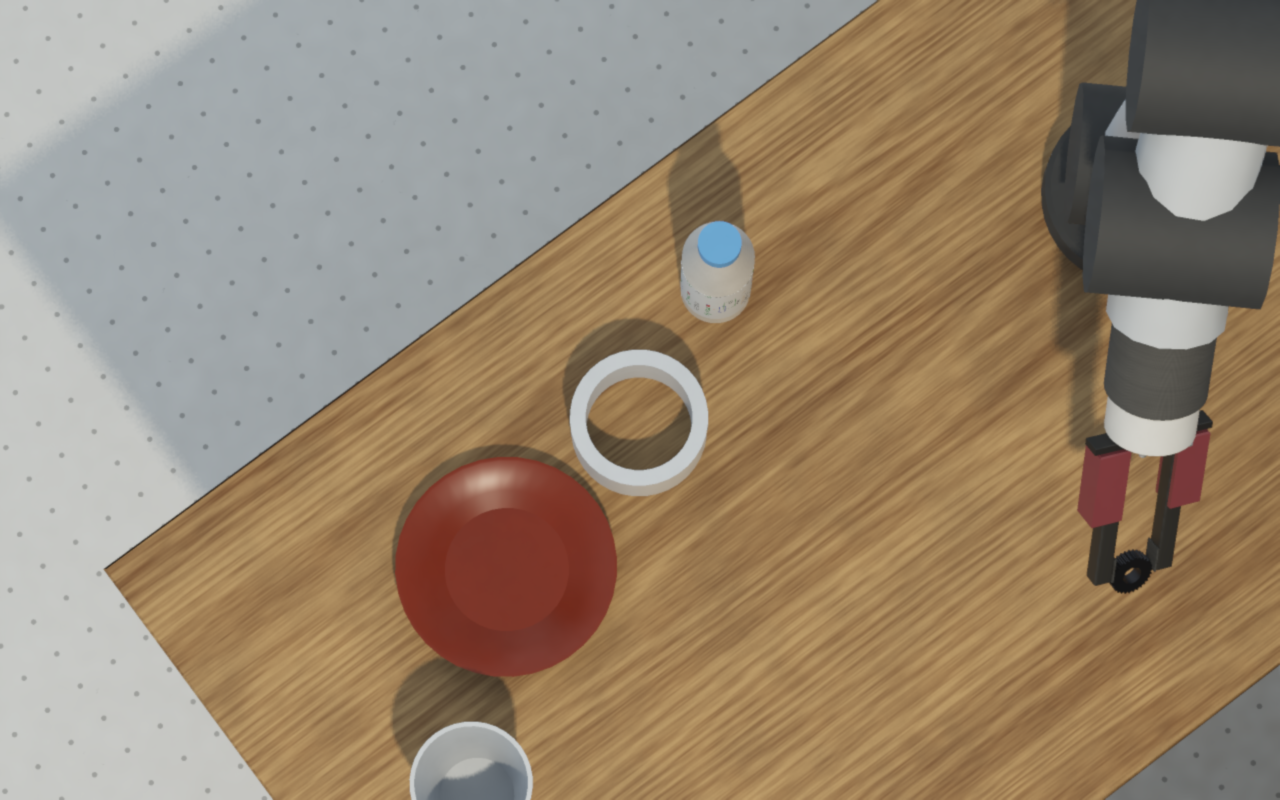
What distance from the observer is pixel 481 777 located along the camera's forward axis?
2.778m

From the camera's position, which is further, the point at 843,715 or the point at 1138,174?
the point at 843,715

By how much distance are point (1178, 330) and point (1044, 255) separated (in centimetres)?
40.3

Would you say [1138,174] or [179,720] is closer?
[1138,174]

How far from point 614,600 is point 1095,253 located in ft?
1.788

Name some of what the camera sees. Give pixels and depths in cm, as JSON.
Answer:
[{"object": "plate", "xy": [506, 566], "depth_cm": 280.6}, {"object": "gear", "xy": [1136, 576], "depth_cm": 262.5}]

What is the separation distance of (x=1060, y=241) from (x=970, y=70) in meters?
0.148

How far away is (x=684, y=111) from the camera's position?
3690mm

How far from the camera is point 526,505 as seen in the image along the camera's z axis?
281.2cm

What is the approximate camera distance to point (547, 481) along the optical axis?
2805 mm

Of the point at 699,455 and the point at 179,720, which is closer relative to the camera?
the point at 699,455

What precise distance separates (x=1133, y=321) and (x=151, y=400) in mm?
1404

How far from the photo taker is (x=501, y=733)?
8.808ft

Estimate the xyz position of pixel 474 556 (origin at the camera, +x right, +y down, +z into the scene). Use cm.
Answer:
(-11.8, 11.2, 280.7)

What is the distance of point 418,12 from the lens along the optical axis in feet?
12.165

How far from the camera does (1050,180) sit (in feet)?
9.269

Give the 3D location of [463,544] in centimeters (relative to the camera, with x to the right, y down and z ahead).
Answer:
(-12.6, 10.3, 280.8)

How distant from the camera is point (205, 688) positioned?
9.166ft
